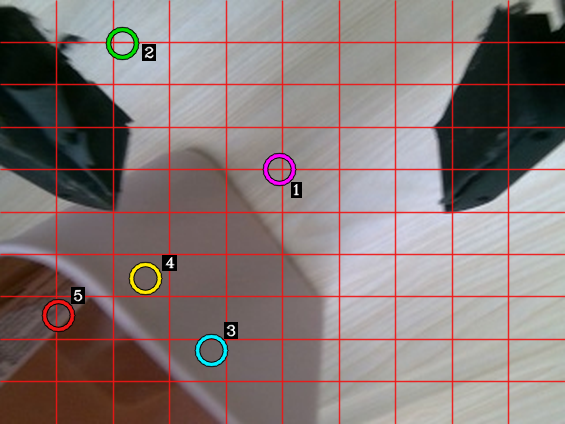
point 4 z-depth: 13.4cm
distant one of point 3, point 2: Point 2
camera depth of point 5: 22.6cm
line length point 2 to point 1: 10.6cm
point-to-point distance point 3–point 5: 12.9cm
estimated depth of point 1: 22.6cm
